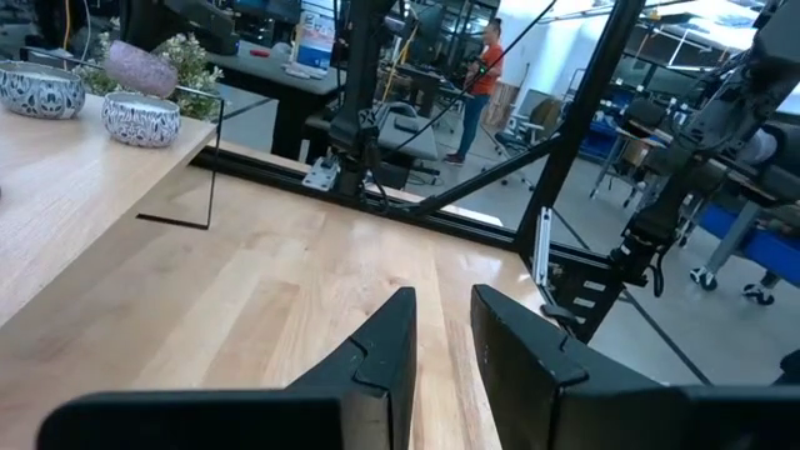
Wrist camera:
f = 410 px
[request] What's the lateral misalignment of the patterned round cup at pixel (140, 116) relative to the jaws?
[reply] Roughly 24.2 centimeters left for the patterned round cup at pixel (140, 116).
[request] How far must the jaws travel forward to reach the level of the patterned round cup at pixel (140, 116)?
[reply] 26.7 centimeters forward.
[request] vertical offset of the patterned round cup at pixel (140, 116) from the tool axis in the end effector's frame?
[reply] Offset is 2.8 centimeters up.
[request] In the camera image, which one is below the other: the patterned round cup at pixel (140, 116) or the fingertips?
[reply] In the camera image, the fingertips are below the patterned round cup at pixel (140, 116).
